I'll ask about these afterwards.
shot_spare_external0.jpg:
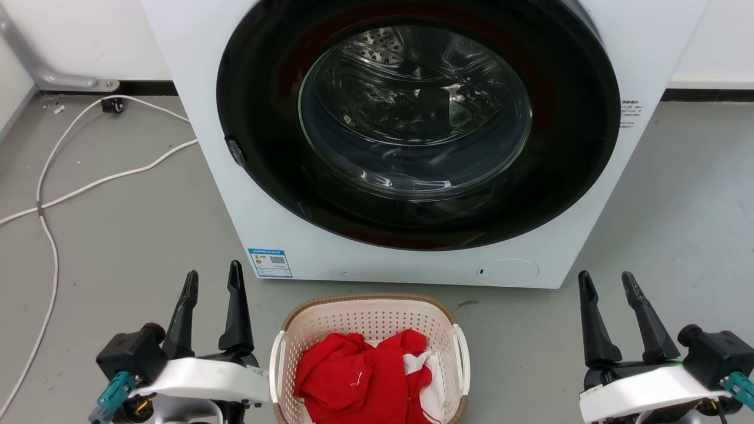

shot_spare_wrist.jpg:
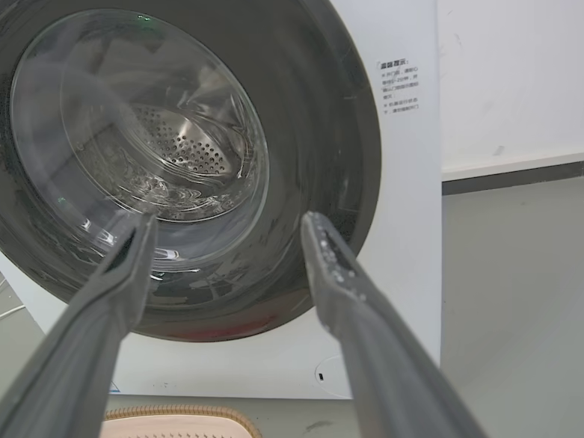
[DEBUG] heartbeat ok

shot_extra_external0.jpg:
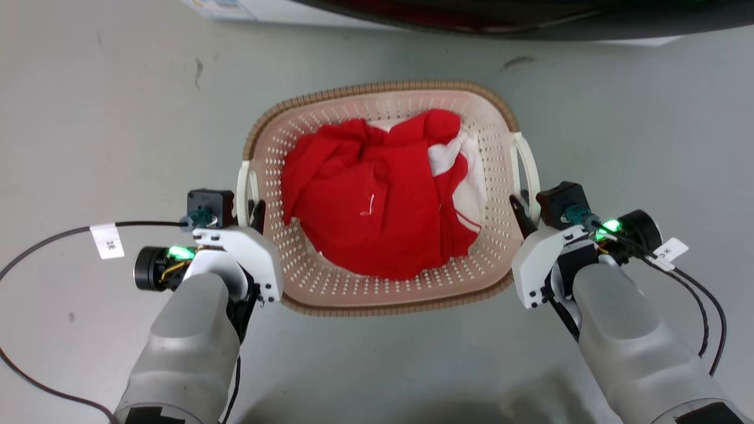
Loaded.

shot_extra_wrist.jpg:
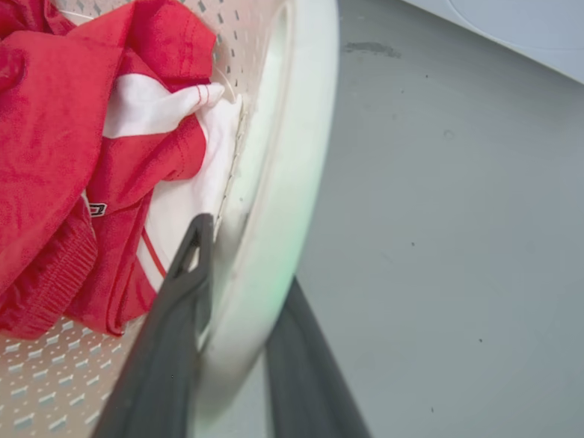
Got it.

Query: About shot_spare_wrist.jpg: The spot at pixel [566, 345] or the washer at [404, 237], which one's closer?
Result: The washer at [404, 237]
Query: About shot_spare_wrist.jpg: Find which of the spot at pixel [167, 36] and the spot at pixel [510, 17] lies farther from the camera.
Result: The spot at pixel [510, 17]
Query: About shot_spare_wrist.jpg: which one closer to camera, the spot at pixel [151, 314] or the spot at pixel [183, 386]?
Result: The spot at pixel [151, 314]
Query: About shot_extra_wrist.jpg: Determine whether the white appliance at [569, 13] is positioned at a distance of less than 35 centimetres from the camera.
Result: Yes
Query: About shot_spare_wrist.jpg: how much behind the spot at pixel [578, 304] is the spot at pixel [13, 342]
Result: 17.6 centimetres
